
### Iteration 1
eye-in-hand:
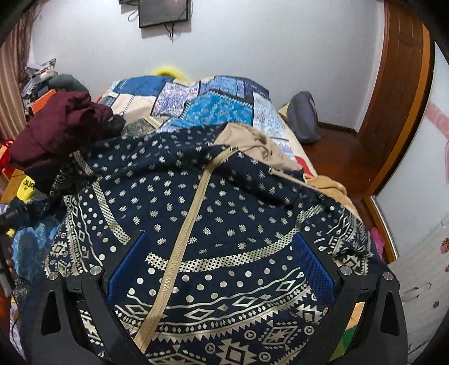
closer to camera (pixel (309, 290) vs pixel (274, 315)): pixel (274, 315)
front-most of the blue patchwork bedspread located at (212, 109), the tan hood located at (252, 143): tan hood
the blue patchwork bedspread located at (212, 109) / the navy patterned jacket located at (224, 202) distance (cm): 36

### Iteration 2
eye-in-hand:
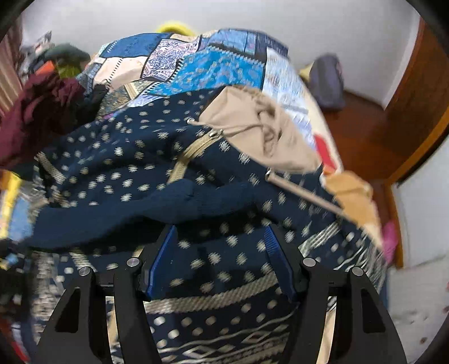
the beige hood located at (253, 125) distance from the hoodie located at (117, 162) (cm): 19
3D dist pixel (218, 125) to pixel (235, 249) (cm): 16

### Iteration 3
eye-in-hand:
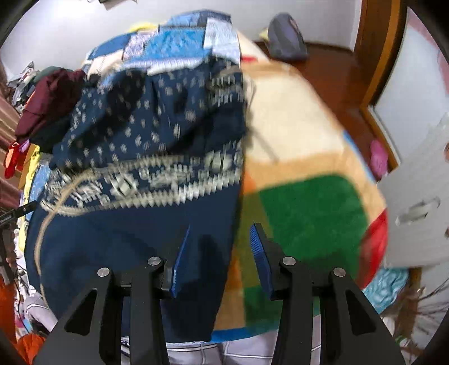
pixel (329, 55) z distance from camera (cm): 105
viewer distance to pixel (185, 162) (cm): 18
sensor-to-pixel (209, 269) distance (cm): 13
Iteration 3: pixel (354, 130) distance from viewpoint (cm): 73
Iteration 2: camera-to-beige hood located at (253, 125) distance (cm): 22
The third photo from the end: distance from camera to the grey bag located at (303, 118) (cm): 125
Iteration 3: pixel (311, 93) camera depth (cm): 23
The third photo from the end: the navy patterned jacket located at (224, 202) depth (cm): 28
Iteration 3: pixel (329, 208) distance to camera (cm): 14
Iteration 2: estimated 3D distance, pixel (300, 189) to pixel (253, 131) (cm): 10
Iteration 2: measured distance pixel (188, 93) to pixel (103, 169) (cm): 19
